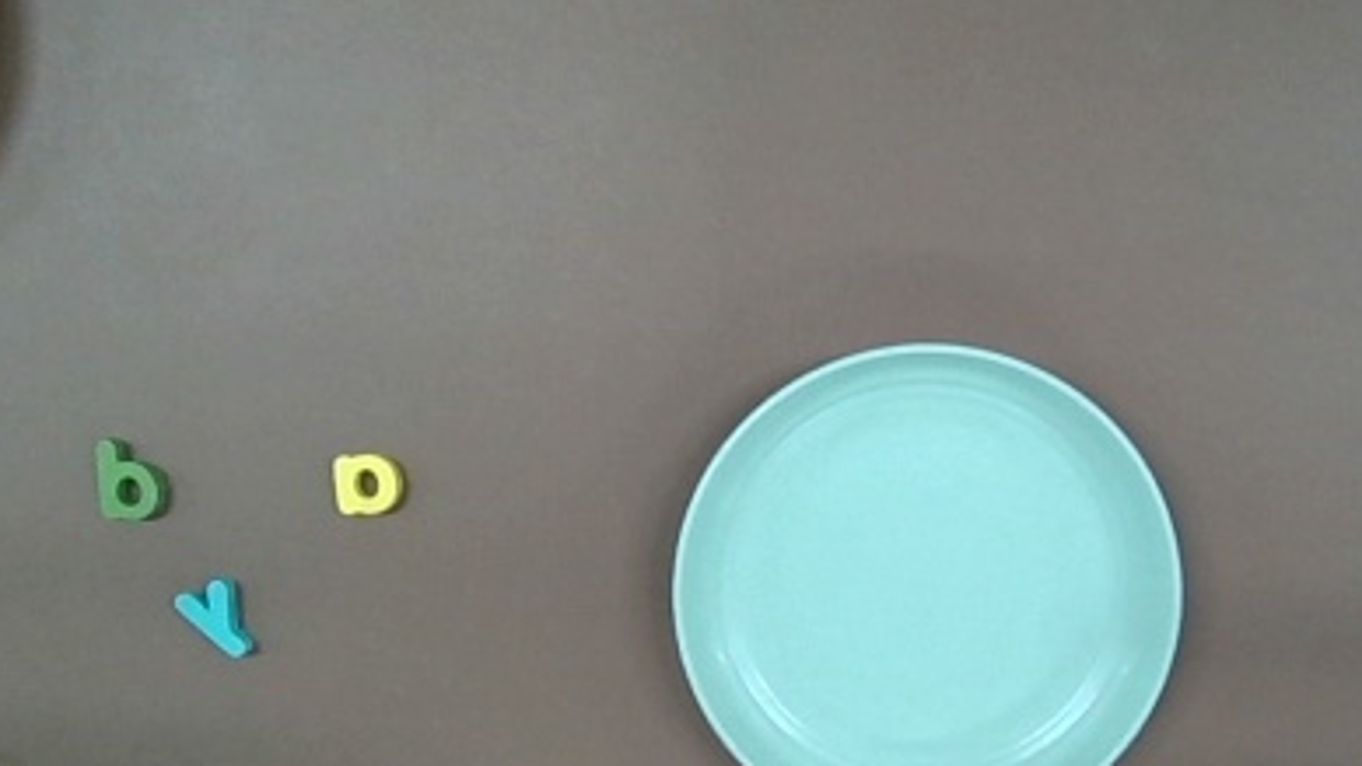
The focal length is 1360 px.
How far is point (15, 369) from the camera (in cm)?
54.8
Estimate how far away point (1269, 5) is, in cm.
51.5
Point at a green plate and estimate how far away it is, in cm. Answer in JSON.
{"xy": [929, 564], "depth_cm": 54.8}
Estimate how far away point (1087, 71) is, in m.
0.520
